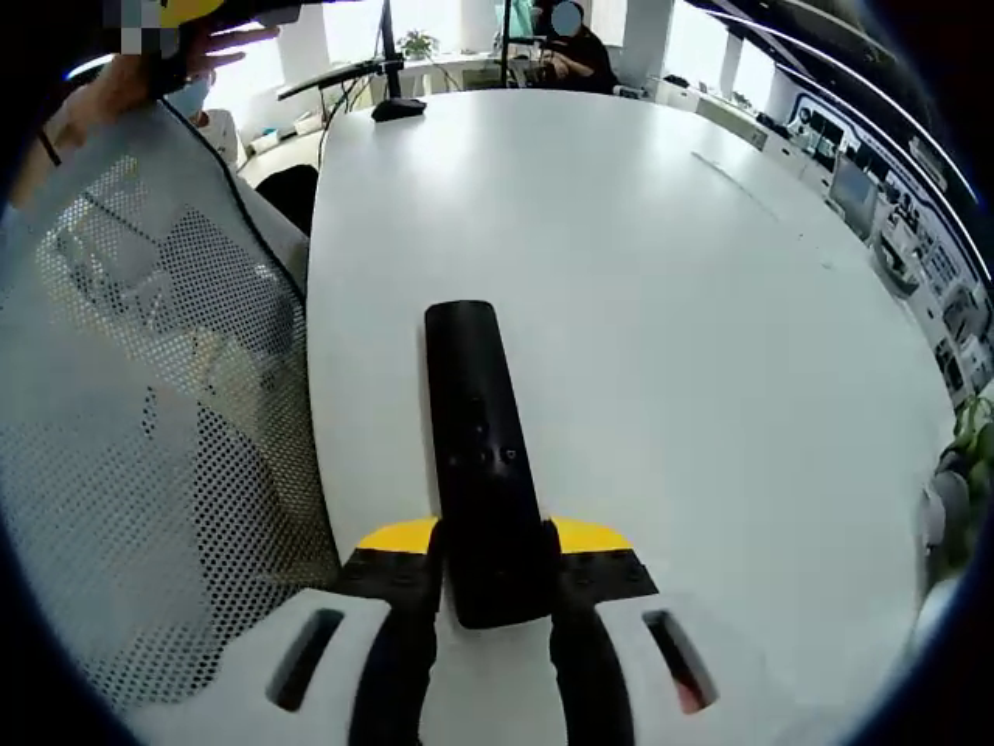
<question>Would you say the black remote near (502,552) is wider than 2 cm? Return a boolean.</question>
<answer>True</answer>
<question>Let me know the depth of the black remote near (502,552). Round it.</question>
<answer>11 cm</answer>
